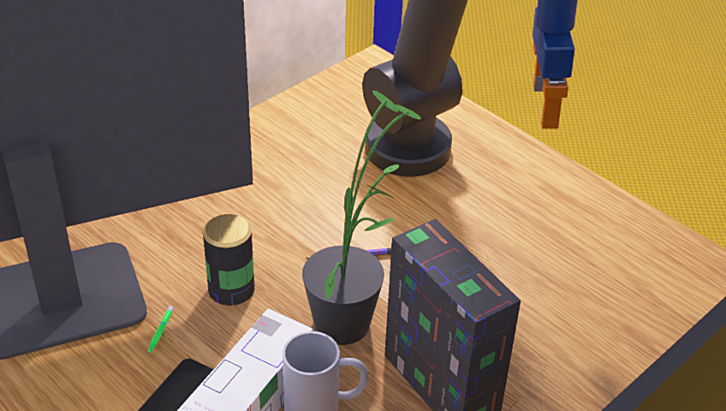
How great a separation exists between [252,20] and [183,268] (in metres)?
0.533

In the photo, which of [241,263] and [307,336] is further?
[241,263]

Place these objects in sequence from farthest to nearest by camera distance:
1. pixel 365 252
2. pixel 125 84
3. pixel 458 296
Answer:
pixel 365 252, pixel 125 84, pixel 458 296

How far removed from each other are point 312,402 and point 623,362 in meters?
0.439

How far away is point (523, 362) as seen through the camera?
146.4 cm

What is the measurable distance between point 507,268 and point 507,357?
30.8 centimetres

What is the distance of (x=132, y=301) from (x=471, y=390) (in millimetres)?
506

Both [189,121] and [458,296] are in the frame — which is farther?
[189,121]

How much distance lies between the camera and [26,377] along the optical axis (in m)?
1.422

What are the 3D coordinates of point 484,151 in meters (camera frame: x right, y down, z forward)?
(0.202, -0.089, 1.804)

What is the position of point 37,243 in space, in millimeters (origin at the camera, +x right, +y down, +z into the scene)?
(-423, 49, 1406)

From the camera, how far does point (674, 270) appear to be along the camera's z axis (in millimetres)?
1606

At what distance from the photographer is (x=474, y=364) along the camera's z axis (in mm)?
1271

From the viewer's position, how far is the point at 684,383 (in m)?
1.064

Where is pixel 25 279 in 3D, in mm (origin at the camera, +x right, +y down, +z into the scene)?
(-480, 105, 1539)

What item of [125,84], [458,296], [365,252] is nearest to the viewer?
[458,296]

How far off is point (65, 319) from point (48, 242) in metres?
0.130

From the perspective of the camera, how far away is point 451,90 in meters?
1.695

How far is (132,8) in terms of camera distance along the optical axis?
50.07 inches

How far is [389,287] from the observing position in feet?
4.505

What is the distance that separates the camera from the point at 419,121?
5.577 feet

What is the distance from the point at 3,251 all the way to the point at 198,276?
0.967 feet

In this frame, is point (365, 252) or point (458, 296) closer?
point (458, 296)
